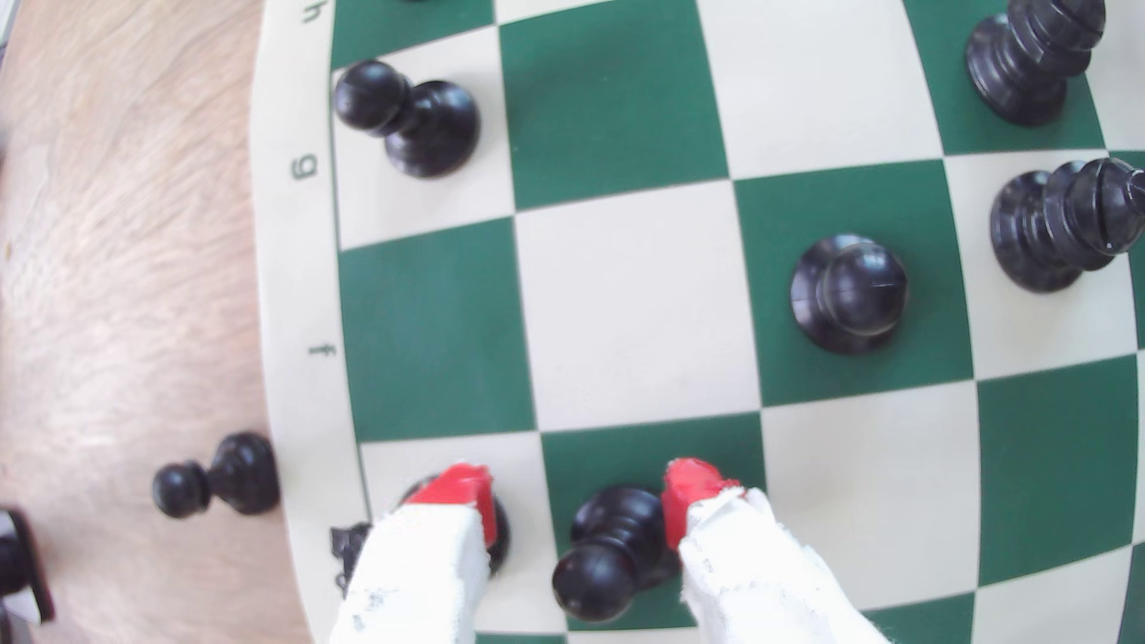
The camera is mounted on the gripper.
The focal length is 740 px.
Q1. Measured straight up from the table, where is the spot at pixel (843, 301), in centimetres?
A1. Its height is 2.9cm.

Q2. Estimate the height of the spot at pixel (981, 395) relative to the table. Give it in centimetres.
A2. It's 0.0cm up.

